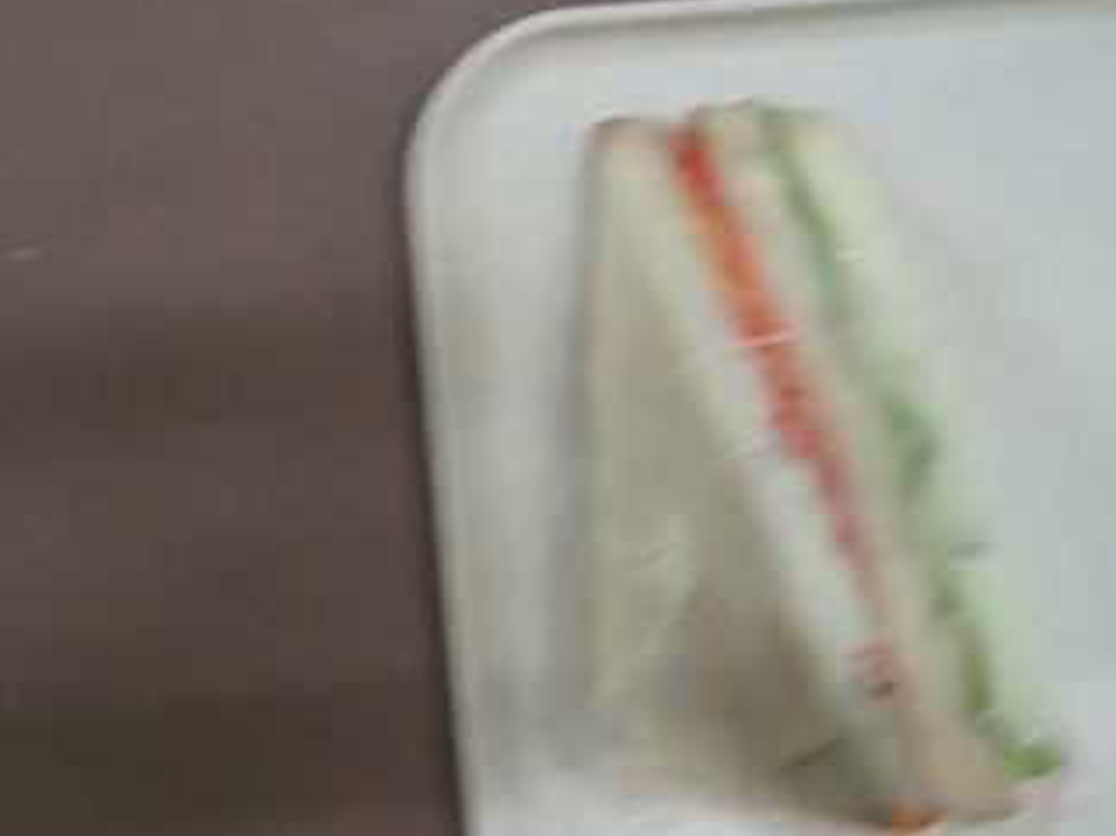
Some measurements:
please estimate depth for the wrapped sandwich Approx. 28.8 cm.
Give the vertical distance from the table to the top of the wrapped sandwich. Approx. 2.8 cm.
